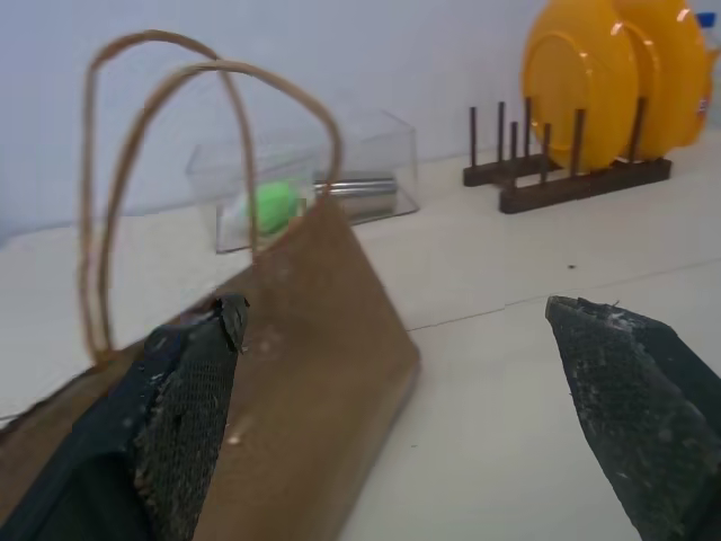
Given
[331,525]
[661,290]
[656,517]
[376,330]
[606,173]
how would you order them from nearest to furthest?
[656,517] < [331,525] < [376,330] < [661,290] < [606,173]

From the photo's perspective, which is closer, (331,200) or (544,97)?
(331,200)

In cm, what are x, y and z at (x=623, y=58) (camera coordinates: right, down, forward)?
(23.9, -19.7, 39.5)

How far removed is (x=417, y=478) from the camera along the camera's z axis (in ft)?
0.738

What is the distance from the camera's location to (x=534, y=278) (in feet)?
1.197

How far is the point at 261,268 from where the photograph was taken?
0.192m

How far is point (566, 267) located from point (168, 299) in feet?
1.170

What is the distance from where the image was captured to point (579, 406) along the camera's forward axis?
8.8 centimetres

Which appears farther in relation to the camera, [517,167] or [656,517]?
[517,167]

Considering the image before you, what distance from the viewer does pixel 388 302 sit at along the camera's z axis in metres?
0.250

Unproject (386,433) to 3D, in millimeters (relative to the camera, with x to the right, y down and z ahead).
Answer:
(16, 89, 252)

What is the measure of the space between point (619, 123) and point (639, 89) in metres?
0.067

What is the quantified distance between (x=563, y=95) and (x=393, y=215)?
22.3 cm

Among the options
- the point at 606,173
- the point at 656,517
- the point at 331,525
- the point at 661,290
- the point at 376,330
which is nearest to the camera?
the point at 656,517

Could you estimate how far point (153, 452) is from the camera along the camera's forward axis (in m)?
0.062

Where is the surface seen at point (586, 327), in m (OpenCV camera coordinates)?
(0.043, 0.010, 0.084)

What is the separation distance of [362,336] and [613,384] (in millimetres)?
163

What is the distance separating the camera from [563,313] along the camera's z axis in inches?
3.58

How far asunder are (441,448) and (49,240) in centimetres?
58.2

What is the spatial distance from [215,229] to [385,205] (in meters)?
0.188

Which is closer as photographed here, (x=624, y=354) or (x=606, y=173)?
(x=624, y=354)

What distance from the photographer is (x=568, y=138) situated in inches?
19.18

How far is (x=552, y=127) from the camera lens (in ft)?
1.680
